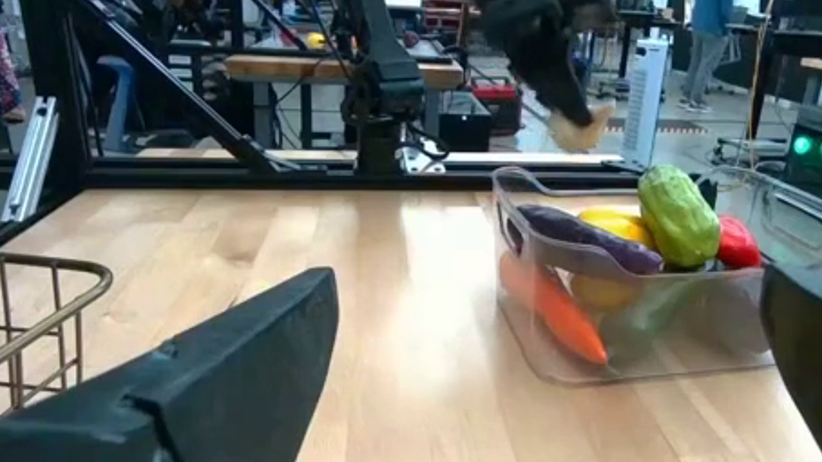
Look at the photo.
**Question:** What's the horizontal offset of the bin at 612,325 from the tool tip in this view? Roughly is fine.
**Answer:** Laterally, the bin at 612,325 lies away from the gripper tips by 8 centimetres right.

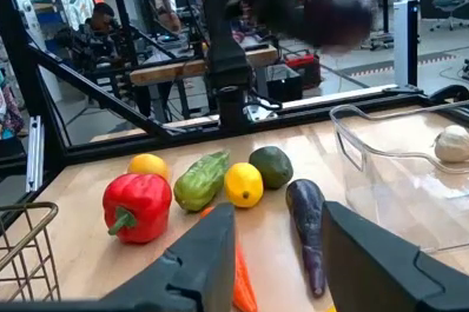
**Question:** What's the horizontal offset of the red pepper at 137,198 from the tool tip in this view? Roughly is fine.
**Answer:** Laterally, the red pepper at 137,198 lies away from the gripper tips by 12 centimetres left.

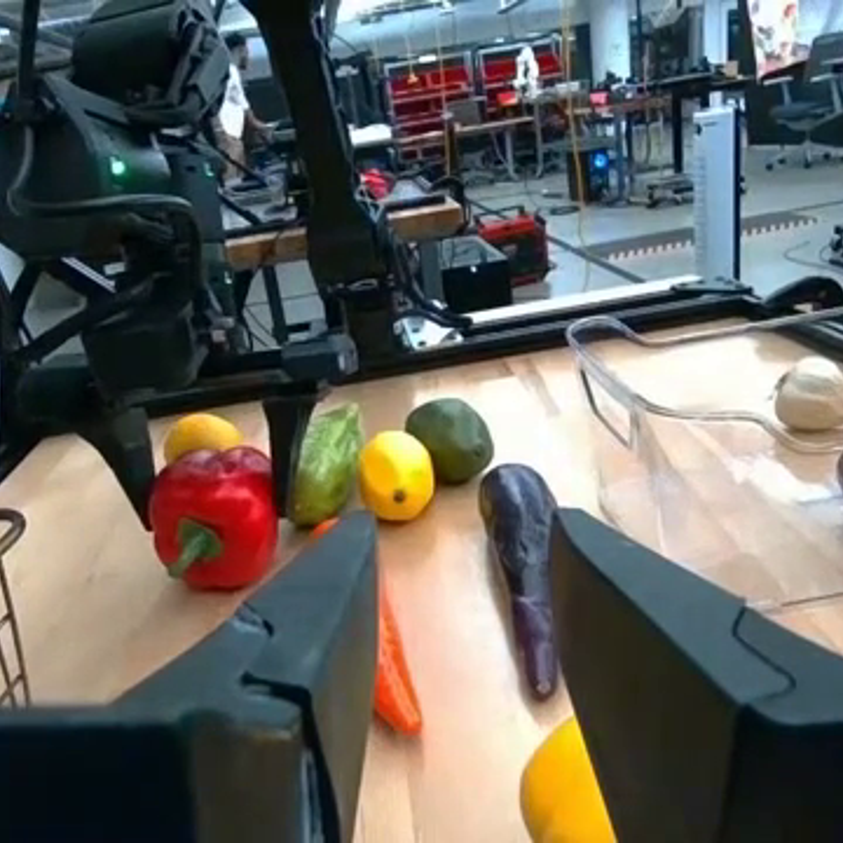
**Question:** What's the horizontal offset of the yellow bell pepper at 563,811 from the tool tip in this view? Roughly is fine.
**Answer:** Laterally, the yellow bell pepper at 563,811 lies away from the gripper tips by 4 centimetres right.

